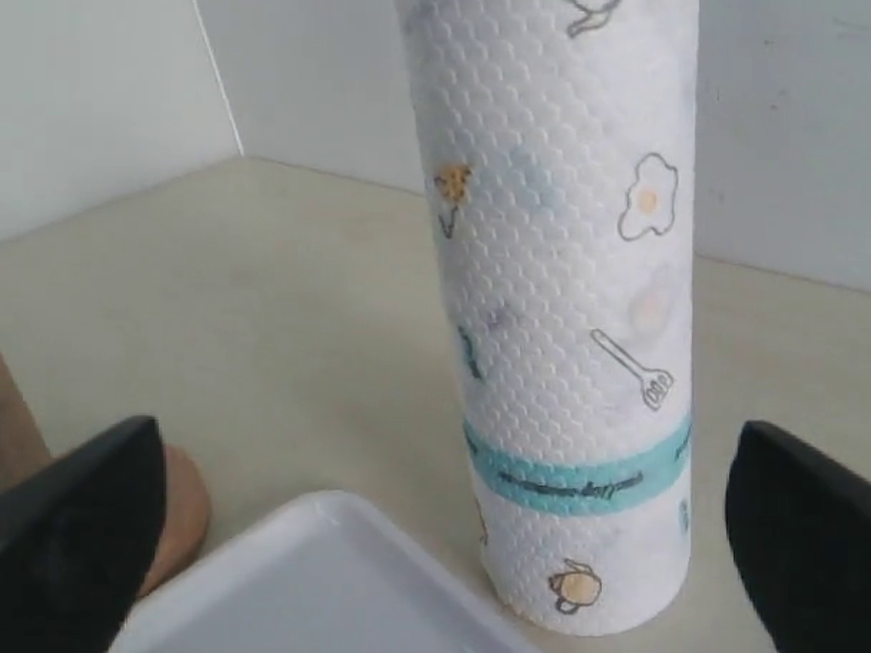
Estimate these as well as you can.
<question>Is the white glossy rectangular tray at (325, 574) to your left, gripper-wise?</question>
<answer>yes</answer>
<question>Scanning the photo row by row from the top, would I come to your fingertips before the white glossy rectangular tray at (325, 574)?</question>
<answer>yes</answer>
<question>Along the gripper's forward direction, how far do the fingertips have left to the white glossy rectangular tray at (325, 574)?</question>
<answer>13.2 centimeters</answer>
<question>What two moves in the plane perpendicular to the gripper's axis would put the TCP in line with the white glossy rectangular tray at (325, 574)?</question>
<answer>left: 5.2 centimeters; down: 14.5 centimeters</answer>
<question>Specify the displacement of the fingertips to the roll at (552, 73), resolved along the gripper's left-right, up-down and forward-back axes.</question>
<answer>right: 2.4 centimeters; up: 5.9 centimeters; forward: 7.2 centimeters</answer>
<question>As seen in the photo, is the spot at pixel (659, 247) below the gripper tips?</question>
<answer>no</answer>
